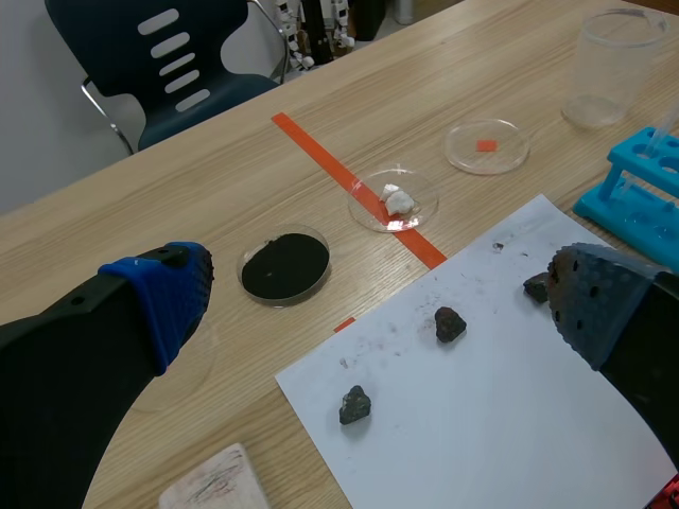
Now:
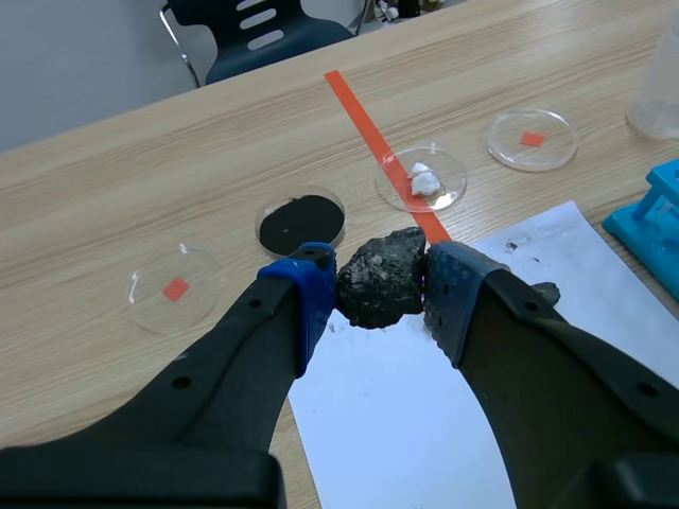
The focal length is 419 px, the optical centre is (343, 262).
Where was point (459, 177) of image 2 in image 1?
[430, 191]
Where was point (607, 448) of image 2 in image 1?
on the gripper
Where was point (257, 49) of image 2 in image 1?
[185, 110]
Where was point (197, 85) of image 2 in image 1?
[131, 151]
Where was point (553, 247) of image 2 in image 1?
[536, 240]
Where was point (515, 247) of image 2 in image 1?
[501, 247]
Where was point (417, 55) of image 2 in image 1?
[357, 88]
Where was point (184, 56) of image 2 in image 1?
[113, 126]
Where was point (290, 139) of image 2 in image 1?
[251, 184]
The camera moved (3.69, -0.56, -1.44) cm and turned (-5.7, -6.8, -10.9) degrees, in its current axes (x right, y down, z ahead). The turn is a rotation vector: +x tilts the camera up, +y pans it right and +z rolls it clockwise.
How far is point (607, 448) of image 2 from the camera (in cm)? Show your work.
Same point in image 1: it moves with the camera, so can't triangulate
Depth by eye ≈ 6.9 cm
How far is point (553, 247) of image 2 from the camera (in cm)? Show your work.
Same point in image 1: (536, 240)
Lens distortion: small
With the camera's turn undone = (536, 240) rotated by (5.7, 6.8, 10.9) degrees = (606, 240)
Disparity in x = 606 − 553 = 53 px
Pixels from centre = 606 − 343 = 263 px
Depth = (focal length × move right − pixels from centre × move ahead) ÷ disparity = (419 × 3.69 − 263 × (-1.44)) ÷ 53 = (1546.11 − (-378.72)) ÷ 53 = 1924.83 ÷ 53 = 36.3 cm
